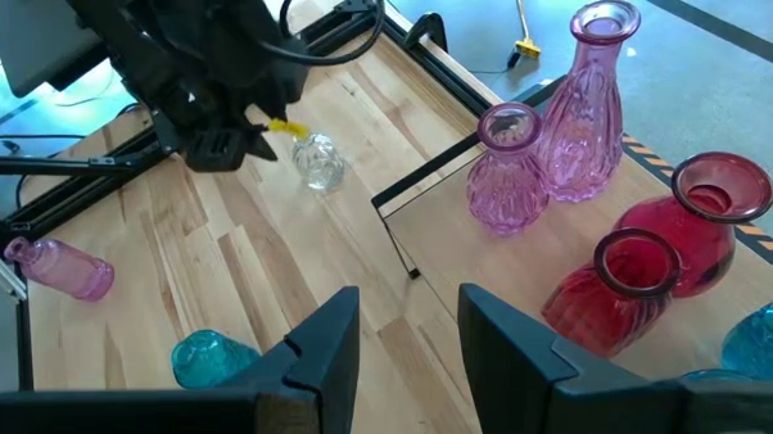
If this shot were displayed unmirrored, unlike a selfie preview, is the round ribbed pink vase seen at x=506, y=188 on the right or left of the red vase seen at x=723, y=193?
left
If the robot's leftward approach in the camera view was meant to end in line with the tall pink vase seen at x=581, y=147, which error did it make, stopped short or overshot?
overshot
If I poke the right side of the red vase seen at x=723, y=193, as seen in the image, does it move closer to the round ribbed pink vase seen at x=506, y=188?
yes
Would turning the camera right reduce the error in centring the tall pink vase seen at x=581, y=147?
yes
